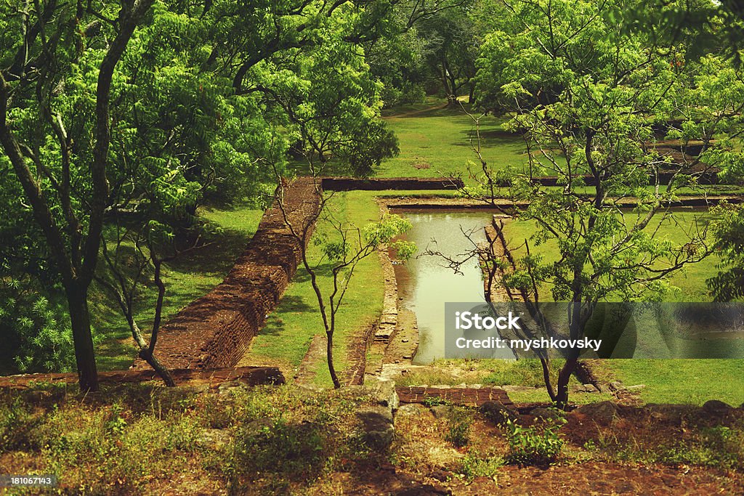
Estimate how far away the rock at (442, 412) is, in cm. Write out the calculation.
Edges: (430, 407), (452, 408)
Actual size ≈ 24.3 cm
Apparent size = √((452 − 430)² + (408 − 407)²) = 22 px
Focal length ≈ 770 px
Depth = focal length × actual size ÷ apparent size = 770 × 24.3 ÷ 22 = 850.5 cm
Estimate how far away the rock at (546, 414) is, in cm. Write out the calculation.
Edges: (530, 412), (559, 413)
Actual size ≈ 32.7 cm
Apparent size = √((559 − 530)² + (413 − 412)²) = 29 px
Depth = focal length × actual size ÷ apparent size = 770 × 32.7 ÷ 29 = 868.2 cm
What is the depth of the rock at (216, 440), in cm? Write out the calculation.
Edges: (198, 438), (229, 440)
Actual size ≈ 30.9 cm
Apparent size = √((229 − 198)² + (440 − 438)²) = 31 px
Depth = focal length × actual size ÷ apparent size = 770 × 30.9 ÷ 31 = 767.5 cm
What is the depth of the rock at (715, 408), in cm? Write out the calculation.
Edges: (703, 404), (731, 411)
Actual size ≈ 31.9 cm
Apparent size = √((731 − 703)² + (411 − 404)²) = 29 px
Depth = focal length × actual size ÷ apparent size = 770 × 31.9 ÷ 29 = 847.0 cm
